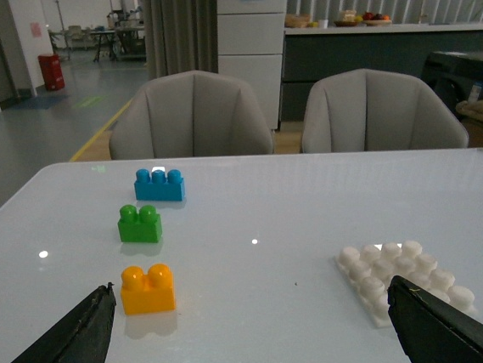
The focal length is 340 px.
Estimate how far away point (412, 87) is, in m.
1.06
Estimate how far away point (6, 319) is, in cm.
42.6
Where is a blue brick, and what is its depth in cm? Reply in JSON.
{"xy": [159, 184], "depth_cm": 66.0}
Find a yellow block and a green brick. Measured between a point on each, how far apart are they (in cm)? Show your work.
Yellow block: at (148, 288), depth ≈ 40.6 cm
Green brick: at (141, 223), depth ≈ 53.4 cm
Gap in the image plane ≈ 8.1 cm
Depth gap = 53.4 - 40.6 = 12.8 cm
Straight-line distance = √(gap in the image plane² + depth gap²) = √(8.1² + 12.8²) = 15.1 cm
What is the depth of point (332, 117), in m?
1.08
